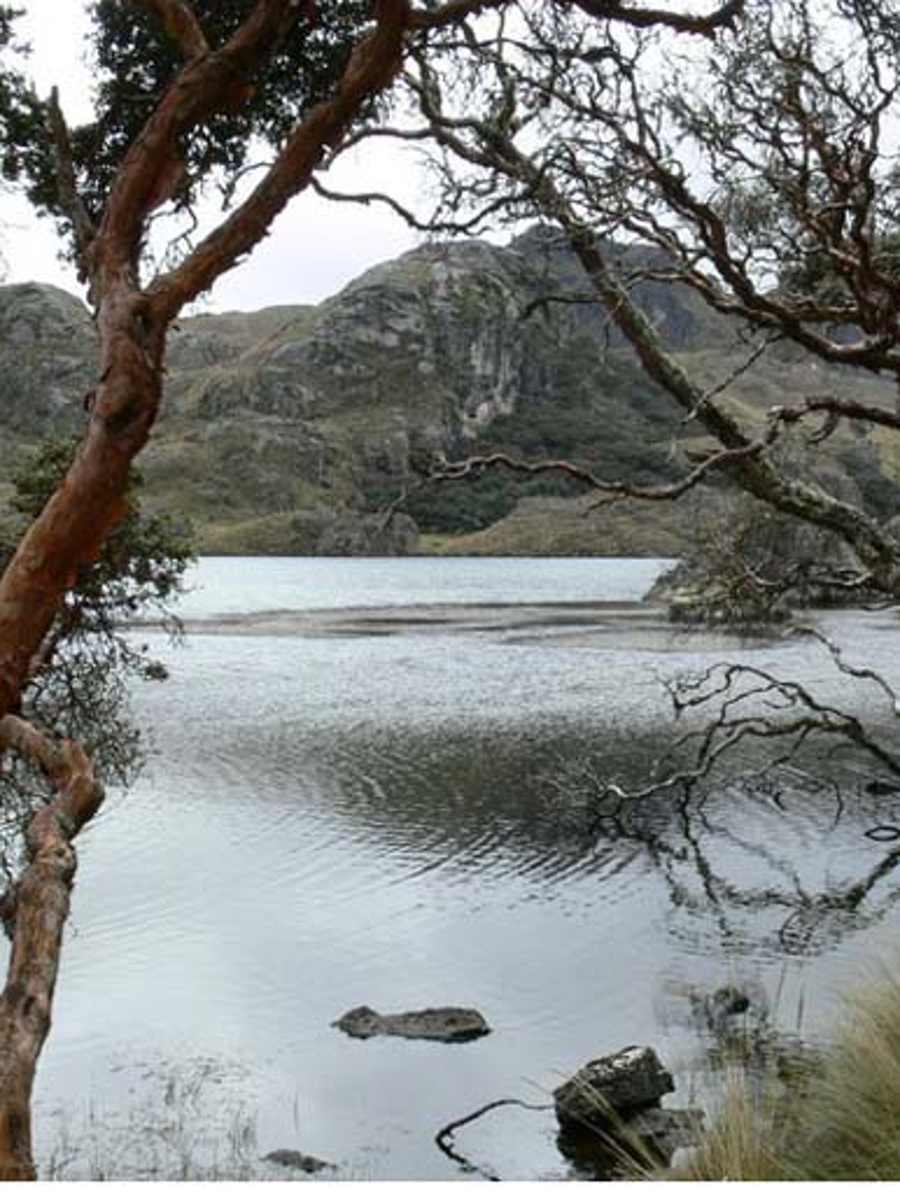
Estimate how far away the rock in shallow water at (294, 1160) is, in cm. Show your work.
Edges: (266, 1153), (332, 1171)
Physical size ≈ 28.0 cm
Size in pixels = sqrt((332 - 266)^2 + (1171 - 1153)^2) = 68 px
Focal length ≈ 1350 px
Distance = focal length * physical size / size in pixels = 1350 * 28.0 / 68 = 555.9 cm
